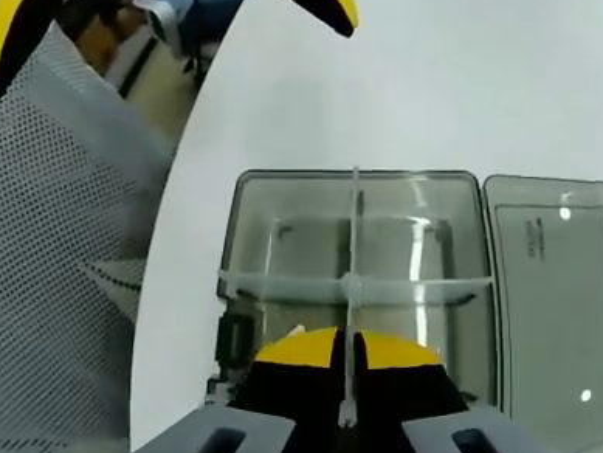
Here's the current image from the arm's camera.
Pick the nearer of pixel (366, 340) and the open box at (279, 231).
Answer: Pixel (366, 340).
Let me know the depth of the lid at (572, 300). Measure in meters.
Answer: 0.122 m.
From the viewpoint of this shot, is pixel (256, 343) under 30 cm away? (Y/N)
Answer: Y.
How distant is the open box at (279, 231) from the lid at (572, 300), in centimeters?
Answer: 16.8 cm.
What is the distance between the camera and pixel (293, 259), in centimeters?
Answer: 18.3 cm.
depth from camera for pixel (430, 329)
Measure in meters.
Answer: 0.155 m.
